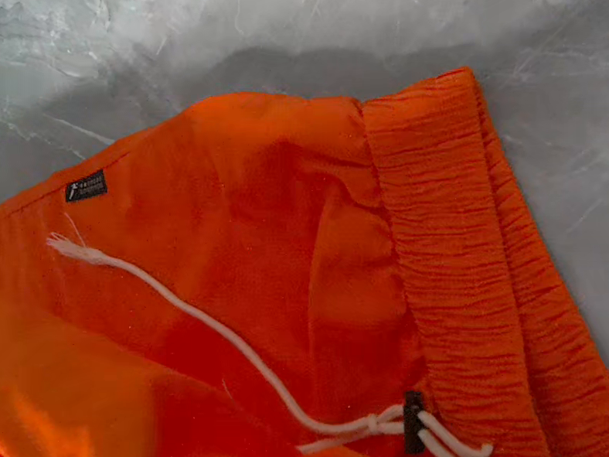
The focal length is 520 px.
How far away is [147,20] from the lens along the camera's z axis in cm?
33.2

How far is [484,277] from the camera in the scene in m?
0.198

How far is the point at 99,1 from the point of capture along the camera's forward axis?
0.359 metres

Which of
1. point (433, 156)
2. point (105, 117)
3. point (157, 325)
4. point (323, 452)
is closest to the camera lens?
point (433, 156)

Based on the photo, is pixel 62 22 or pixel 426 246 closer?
pixel 426 246

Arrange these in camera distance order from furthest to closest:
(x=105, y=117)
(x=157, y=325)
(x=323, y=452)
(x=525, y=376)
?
(x=105, y=117)
(x=157, y=325)
(x=323, y=452)
(x=525, y=376)

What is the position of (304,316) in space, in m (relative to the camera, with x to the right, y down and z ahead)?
(0.003, 0.039, 0.255)

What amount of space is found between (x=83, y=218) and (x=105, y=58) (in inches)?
3.97

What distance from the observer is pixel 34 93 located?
0.419 meters

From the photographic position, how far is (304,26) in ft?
0.849

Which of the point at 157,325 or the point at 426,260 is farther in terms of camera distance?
the point at 157,325

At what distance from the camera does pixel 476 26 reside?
0.672 ft

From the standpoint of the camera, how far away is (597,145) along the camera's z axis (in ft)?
0.598

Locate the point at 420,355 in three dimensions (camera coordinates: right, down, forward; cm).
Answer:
(5.1, 5.0, 21.7)

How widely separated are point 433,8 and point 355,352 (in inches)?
5.76

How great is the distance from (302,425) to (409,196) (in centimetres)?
11.9

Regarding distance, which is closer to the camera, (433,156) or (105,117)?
(433,156)

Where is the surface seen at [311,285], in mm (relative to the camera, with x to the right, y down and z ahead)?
(6, 24, 242)

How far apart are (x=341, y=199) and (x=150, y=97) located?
165mm

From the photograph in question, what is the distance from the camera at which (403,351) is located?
222mm

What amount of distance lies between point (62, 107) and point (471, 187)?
31.7 centimetres

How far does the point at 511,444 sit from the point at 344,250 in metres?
0.099

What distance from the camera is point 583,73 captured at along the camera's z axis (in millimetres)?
182
